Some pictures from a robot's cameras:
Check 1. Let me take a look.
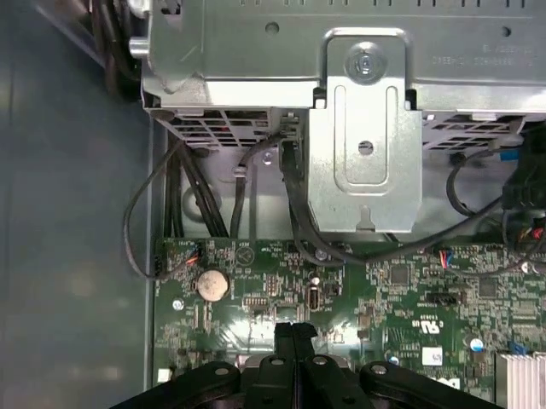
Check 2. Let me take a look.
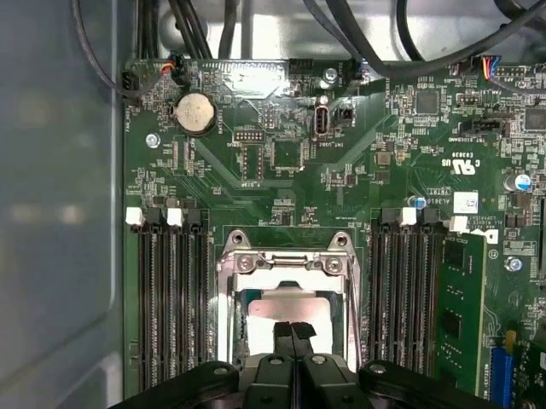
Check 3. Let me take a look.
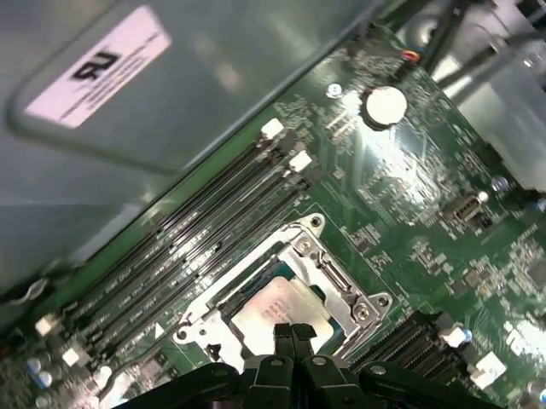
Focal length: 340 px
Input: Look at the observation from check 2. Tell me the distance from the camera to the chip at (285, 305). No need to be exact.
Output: I'd estimate 18 centimeters.
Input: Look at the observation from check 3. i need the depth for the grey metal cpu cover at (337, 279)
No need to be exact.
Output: Close to 17 centimeters.
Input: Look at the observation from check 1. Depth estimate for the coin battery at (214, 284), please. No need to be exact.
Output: Close to 22 centimeters.
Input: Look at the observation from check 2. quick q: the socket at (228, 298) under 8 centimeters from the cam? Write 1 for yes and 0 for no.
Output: 0
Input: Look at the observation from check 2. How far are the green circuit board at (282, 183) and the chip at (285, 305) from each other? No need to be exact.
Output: It comes to 6 centimeters.
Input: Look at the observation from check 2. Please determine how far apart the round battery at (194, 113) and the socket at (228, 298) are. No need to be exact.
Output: That's roughly 10 centimeters.
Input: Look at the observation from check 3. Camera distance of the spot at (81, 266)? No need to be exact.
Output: That's 18 centimeters.
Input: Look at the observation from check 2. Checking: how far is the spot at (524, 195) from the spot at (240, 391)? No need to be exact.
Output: Close to 17 centimeters.
